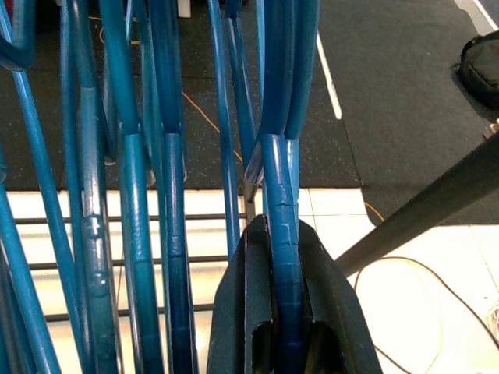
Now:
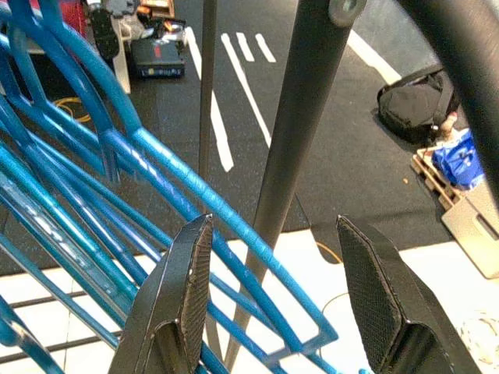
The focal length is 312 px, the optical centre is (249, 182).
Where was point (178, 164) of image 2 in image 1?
moved
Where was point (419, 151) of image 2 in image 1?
[498, 120]
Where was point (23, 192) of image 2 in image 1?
moved
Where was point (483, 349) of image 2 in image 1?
out of view
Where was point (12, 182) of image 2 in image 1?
moved
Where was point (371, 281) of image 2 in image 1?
on the gripper
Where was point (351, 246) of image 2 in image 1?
on the gripper
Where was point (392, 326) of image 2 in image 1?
on the gripper
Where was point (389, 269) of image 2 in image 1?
on the gripper
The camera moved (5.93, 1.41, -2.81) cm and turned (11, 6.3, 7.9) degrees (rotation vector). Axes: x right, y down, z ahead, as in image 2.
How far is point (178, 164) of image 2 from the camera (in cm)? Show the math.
Match in image 1: it moved, so can't triangulate
Estimated depth ≈ 12.6 cm
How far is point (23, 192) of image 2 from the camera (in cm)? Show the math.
Match in image 1: it moved, so can't triangulate
Estimated depth ≈ 13.3 cm
